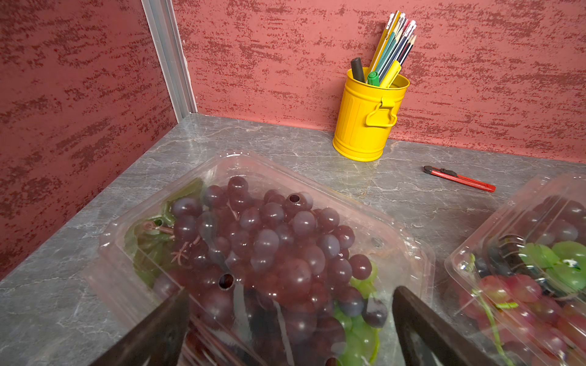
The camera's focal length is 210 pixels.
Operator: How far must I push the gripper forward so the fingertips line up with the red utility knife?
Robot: approximately 0.235 metres
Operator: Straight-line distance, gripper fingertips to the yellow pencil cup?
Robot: approximately 0.275 metres
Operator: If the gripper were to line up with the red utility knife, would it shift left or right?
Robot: right
